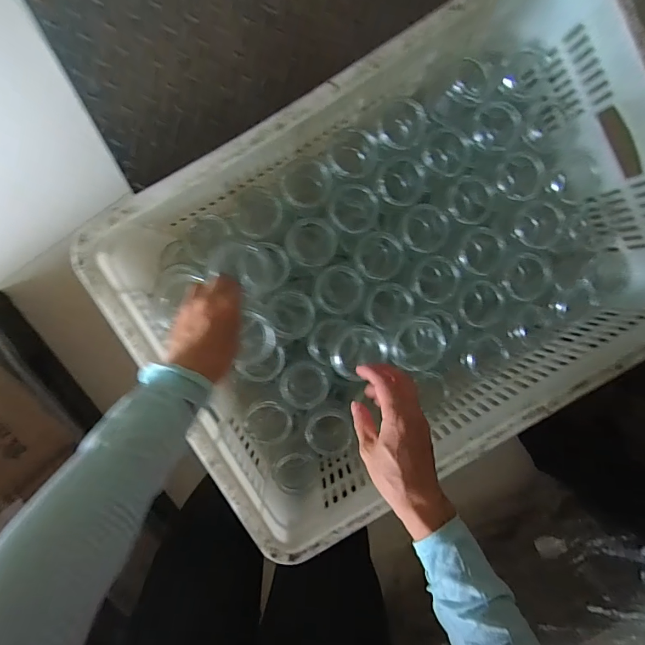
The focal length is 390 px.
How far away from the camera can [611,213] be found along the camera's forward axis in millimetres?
520

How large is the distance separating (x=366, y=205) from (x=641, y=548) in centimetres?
81.8

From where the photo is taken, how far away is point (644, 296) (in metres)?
0.530

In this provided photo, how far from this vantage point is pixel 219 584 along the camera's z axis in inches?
17.58

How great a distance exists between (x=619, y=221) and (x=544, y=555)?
73.0cm

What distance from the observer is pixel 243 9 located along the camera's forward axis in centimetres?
66.0

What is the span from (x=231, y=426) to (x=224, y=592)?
18.2 cm

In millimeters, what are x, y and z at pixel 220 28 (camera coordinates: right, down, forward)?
(-178, -513, 688)

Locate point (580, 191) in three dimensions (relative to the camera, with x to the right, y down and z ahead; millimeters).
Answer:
(345, -176, 529)

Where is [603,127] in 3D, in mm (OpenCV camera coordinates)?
(335, -233, 470)

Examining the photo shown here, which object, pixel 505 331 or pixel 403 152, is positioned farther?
pixel 505 331

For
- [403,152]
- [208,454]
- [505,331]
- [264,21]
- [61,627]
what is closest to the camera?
[61,627]

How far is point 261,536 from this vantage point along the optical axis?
1.431 feet

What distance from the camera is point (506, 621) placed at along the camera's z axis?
0.290 meters

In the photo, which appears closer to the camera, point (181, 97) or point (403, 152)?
point (403, 152)

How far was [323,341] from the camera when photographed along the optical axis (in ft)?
1.702

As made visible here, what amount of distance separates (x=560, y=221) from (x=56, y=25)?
845mm

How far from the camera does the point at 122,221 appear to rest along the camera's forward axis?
392 mm

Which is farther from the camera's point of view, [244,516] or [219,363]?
[244,516]

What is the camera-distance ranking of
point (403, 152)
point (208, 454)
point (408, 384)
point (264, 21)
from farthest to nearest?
point (264, 21) > point (403, 152) > point (208, 454) > point (408, 384)

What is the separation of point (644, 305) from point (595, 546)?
22.76 inches

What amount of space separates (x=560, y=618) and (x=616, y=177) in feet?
2.762

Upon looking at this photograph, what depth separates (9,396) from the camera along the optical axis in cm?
75.0
